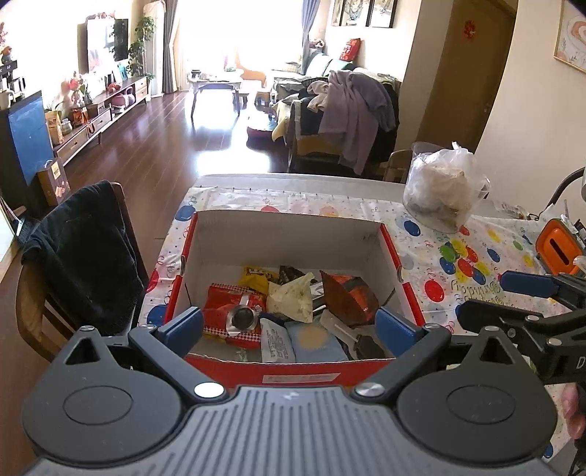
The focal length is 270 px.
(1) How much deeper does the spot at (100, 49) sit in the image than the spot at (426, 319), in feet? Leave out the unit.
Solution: 5
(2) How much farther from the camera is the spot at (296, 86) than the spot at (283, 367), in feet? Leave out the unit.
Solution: 6
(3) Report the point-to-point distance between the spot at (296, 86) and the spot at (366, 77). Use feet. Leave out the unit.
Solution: 2
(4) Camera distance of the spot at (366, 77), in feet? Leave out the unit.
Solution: 6
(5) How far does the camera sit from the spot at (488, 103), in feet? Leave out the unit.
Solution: 6
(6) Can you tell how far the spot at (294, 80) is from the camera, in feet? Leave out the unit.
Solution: 8
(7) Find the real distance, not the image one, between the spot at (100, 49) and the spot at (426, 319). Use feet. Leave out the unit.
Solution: 13
